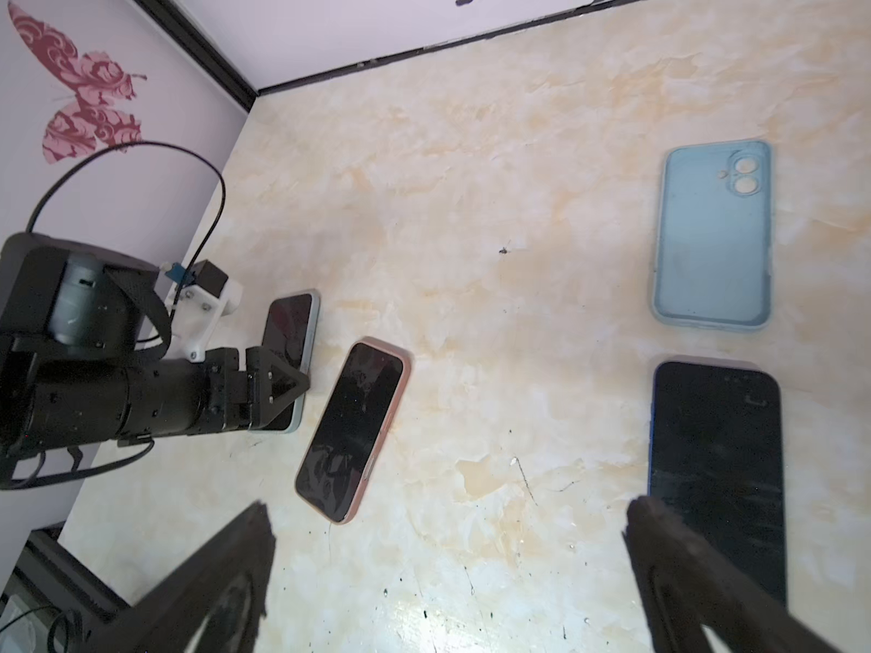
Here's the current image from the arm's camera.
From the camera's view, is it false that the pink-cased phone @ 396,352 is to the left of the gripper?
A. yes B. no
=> B.
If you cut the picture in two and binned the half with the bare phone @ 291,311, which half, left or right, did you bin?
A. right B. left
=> B.
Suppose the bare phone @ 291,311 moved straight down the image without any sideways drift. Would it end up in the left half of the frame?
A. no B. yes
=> B.
